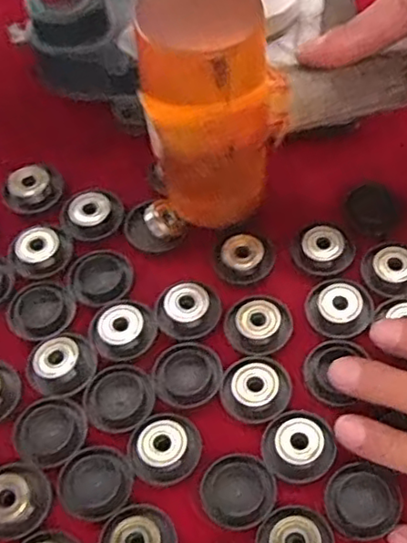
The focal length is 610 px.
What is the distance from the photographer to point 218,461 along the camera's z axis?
268 millimetres

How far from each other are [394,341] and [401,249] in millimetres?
59

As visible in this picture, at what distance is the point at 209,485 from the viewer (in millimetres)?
263

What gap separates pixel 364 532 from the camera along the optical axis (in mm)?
243

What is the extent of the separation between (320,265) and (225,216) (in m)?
0.056

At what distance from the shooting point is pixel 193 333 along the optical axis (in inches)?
12.10

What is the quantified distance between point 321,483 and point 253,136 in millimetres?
157

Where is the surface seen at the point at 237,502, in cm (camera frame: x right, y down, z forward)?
(1.5, 10.2, 25.8)

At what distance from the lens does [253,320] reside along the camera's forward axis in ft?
0.990

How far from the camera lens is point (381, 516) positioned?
0.246m

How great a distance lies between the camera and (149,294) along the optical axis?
32.5cm

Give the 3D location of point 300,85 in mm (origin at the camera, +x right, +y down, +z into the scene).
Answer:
(45, -82, 289)

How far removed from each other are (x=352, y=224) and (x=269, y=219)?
0.148 feet

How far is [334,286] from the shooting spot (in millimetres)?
309

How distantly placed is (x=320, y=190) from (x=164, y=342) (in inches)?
4.73

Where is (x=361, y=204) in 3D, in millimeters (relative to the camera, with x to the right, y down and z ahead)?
(87, -35, 336)

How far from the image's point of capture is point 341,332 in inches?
11.71

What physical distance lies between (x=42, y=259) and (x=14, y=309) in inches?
1.22
